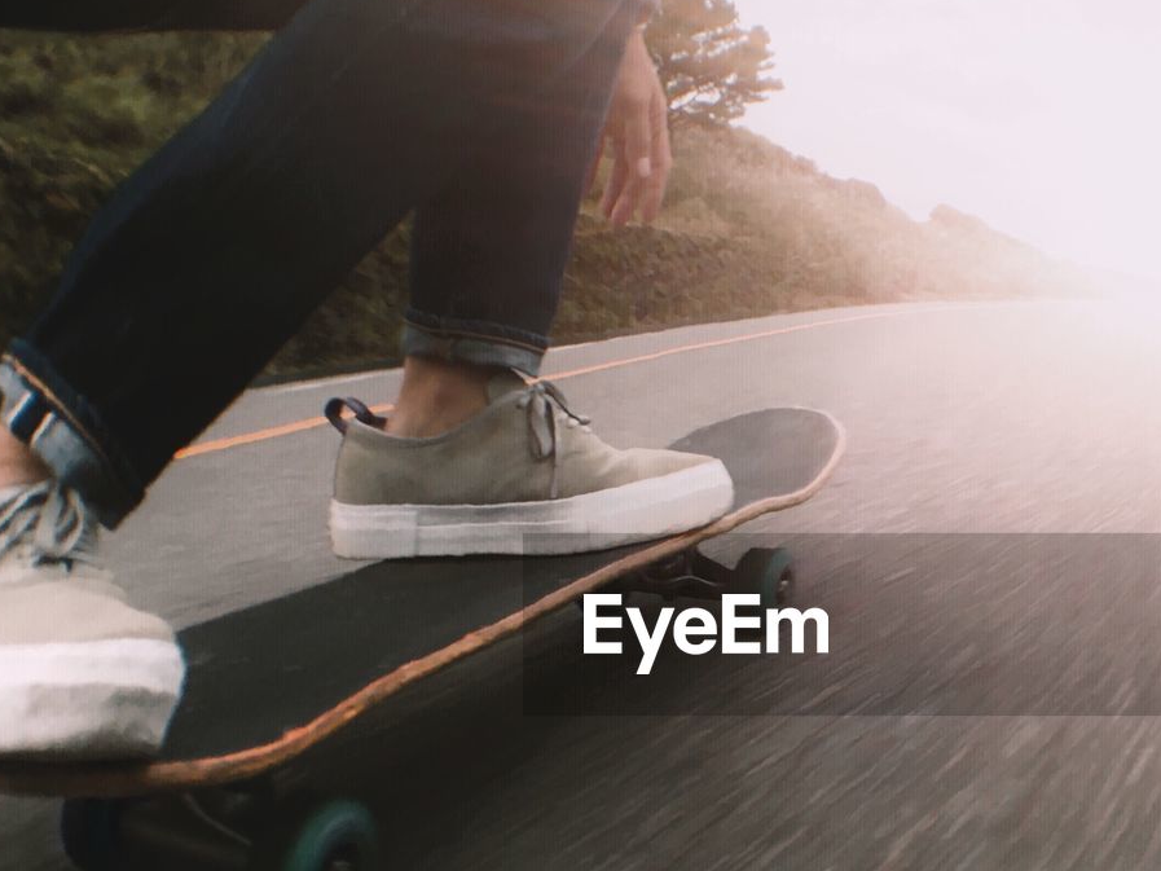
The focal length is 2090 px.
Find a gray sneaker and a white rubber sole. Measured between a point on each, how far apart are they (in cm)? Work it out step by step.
Gray sneaker: pixel (510, 485), depth: about 146.2 cm
White rubber sole: pixel (535, 520), depth: about 147.5 cm
Offset across the image: about 2.8 cm
Depth offset = 147.5 - 146.2 = 1.3 cm
Straight-line distance = sqrt(offset across the image^2 + depth offset^2) = sqrt(2.8^2 + 1.3^2) = 3.1 cm
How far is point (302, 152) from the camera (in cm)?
120.8
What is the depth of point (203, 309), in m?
1.187
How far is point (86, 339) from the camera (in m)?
1.163
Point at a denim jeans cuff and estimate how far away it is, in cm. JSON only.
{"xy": [62, 439], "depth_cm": 116.4}
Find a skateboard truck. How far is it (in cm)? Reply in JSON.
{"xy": [242, 843], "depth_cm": 119.3}
